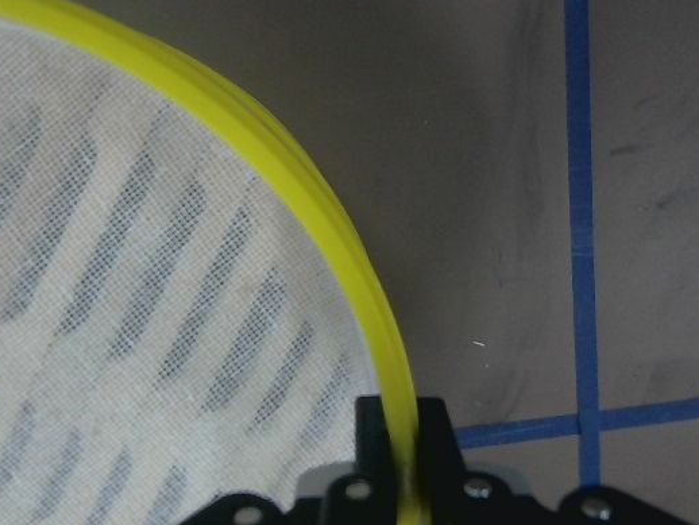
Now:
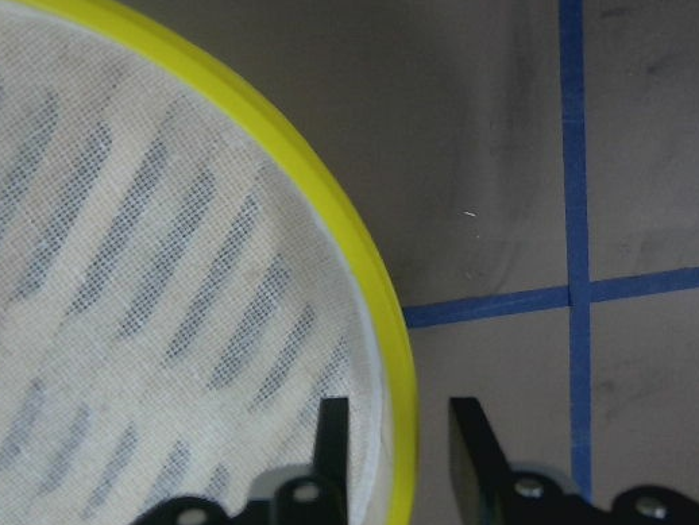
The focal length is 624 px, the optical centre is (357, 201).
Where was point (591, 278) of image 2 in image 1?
[601, 407]
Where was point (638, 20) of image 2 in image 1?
[648, 158]
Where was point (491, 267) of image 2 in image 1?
[500, 396]
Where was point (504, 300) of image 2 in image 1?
[512, 428]
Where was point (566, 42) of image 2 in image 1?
[575, 179]
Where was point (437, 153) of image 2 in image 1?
[448, 284]
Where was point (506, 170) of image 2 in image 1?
[516, 301]
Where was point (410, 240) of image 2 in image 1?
[420, 369]
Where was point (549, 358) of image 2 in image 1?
[558, 486]
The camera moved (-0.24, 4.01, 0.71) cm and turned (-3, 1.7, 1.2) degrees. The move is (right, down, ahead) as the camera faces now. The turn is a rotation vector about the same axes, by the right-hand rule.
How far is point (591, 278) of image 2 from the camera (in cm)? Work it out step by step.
In image 1: (601, 407)
Lens distortion: small
Without the rotation = (601, 407) rotated by (3, -1.7, -1.2) degrees = (580, 365)
Shift in y = 365 - 278 = 87 px
Pixels from centre = 365 - 201 = 164 px
Depth = (focal length * move down - pixels from centre * move ahead) / shift = (624 * 4.01 - 164 * 0.71) / 87 = (2502.24 - 116.44) / 87 = 2385.8 / 87 = 27.4 cm
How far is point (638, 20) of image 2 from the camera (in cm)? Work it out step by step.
In image 1: (648, 158)
Lens distortion: small
Without the rotation = (648, 158) rotated by (3, -1.7, -1.2) degrees = (626, 120)
Shift in y = 120 - 20 = 100 px
Pixels from centre = 120 - 201 = -81 px
Depth = (focal length * move down - pixels from centre * move ahead) / shift = (624 * 4.01 - (-81) * 0.71) / 100 = (2502.24 - (-57.51)) / 100 = 2559.75 / 100 = 25.6 cm
